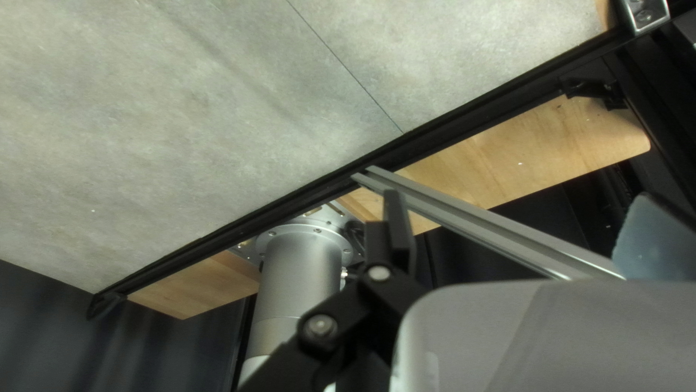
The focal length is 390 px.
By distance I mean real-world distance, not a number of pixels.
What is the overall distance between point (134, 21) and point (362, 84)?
172 millimetres

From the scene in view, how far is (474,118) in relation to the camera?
32.3cm

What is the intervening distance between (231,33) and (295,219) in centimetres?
22.9

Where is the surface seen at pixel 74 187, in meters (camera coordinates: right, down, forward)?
(-0.301, -0.013, 0.433)

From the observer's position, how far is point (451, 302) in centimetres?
8.0

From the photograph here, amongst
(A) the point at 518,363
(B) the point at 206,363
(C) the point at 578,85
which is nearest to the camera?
(A) the point at 518,363

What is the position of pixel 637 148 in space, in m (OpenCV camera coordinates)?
(0.266, -0.045, 0.355)

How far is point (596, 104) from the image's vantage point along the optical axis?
323 mm

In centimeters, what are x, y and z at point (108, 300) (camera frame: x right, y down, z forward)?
(-36.7, 15.8, 60.4)

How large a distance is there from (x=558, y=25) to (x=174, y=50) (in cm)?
27.7

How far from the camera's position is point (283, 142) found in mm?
366

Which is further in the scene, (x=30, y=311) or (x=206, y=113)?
(x=30, y=311)

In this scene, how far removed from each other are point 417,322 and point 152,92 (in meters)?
0.328

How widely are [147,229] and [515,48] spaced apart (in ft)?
1.484

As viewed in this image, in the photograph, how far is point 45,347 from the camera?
572 millimetres

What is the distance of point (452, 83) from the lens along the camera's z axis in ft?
1.008

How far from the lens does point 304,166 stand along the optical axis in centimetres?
38.9

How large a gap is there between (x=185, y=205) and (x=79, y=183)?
0.113 m

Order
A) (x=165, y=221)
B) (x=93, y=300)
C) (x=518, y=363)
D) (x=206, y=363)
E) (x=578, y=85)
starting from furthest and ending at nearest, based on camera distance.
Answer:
(x=206, y=363)
(x=93, y=300)
(x=165, y=221)
(x=578, y=85)
(x=518, y=363)

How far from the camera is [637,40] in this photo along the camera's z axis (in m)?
0.258

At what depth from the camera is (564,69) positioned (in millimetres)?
281

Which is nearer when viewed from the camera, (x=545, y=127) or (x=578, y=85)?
(x=578, y=85)
